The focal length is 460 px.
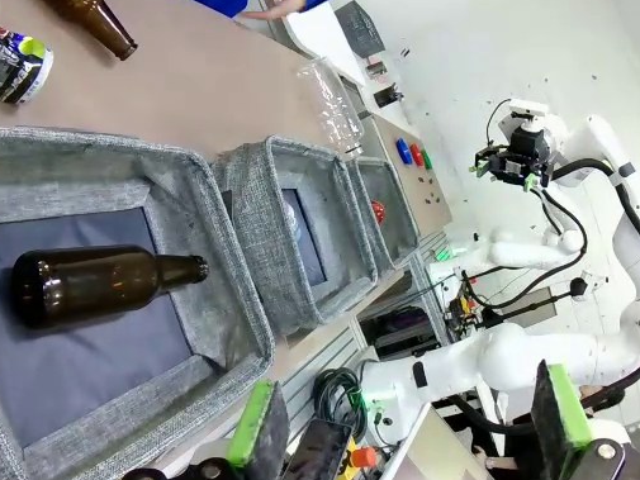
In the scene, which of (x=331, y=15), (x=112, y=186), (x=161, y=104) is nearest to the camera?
(x=112, y=186)

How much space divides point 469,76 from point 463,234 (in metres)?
1.158

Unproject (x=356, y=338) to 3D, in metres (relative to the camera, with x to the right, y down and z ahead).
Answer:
(0.092, 0.247, 1.129)

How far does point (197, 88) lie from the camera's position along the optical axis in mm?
611

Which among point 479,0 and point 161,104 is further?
point 479,0

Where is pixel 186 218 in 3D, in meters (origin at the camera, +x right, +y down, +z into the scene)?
(-0.136, -0.023, 0.457)

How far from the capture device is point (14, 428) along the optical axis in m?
0.244

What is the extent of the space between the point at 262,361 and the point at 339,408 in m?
0.547

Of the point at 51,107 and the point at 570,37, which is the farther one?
the point at 570,37

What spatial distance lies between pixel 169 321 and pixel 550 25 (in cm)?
340.2

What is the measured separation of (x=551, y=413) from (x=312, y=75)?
42.69 inches

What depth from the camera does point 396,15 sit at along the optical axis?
2827 mm

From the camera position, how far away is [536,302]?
2.269 metres

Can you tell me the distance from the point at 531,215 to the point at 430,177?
3.228 feet

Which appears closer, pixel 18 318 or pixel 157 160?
pixel 18 318

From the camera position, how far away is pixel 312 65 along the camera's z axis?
1.121 m

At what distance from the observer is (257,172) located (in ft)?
1.591

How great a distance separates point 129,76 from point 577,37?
3.301m

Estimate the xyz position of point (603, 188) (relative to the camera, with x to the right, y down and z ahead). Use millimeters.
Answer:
(1900, -369, 2666)

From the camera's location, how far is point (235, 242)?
0.441 m

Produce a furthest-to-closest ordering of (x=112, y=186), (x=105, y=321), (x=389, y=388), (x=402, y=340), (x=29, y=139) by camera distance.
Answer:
(x=402, y=340) > (x=389, y=388) > (x=112, y=186) > (x=105, y=321) > (x=29, y=139)

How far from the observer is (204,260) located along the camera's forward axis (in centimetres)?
44.9

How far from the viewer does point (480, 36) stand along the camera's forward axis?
2.989 metres
